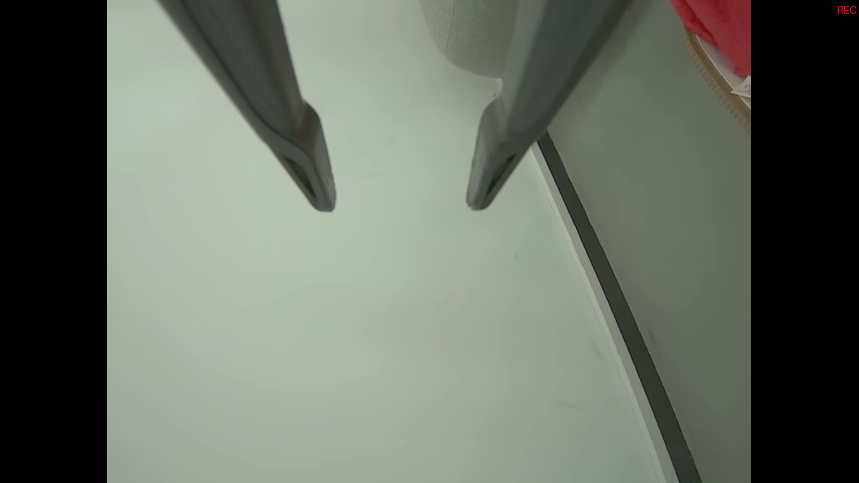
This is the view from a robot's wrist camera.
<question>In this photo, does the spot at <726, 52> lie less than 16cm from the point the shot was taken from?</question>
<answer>no</answer>
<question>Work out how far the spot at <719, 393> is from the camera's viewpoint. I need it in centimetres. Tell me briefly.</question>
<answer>I'd say 52.1cm.</answer>
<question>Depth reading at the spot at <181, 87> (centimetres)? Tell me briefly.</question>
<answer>Somewhere near 82.2cm.</answer>
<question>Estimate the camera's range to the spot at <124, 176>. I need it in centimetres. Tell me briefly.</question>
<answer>Roughly 68.2cm from the viewpoint.</answer>
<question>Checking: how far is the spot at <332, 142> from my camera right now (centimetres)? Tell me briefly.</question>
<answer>Looks like 78.8cm.</answer>
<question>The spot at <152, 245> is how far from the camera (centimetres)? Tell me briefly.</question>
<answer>Depth: 62.2cm.</answer>
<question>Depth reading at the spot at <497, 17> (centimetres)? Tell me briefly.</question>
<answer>I'd say 56.1cm.</answer>
